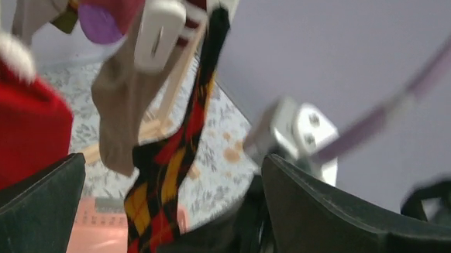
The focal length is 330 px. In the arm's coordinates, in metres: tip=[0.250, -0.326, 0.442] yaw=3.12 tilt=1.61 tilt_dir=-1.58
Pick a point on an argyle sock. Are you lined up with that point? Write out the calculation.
Argyle sock: at (164, 157)
Going straight down, the gripper lands: below the picture
Gap right in the picture ≈ 0.018 m
Gap up in the picture ≈ 0.069 m
Picture right, in the arm's axes = (cos(yaw), sin(yaw)) = (cos(3.12), sin(3.12)) = (-1.000, 0.022)
Picture up, in the arm's axes = (-sin(yaw), cos(yaw)) = (-0.022, -1.000)
Move = gap right × picture right + gap up × picture up = 0.018 × (-1.000, 0.022) + 0.069 × (-0.022, -1.000) = (-0.020, -0.069) m
New position = tip + move = (0.250, -0.326) + (-0.020, -0.069) = (0.230, -0.395) m
Length of the move = √((-0.020)² + (-0.069)²) = 0.072 m
Lined up (within 0.02 m)? 0.072 ≥ 0.02, so no
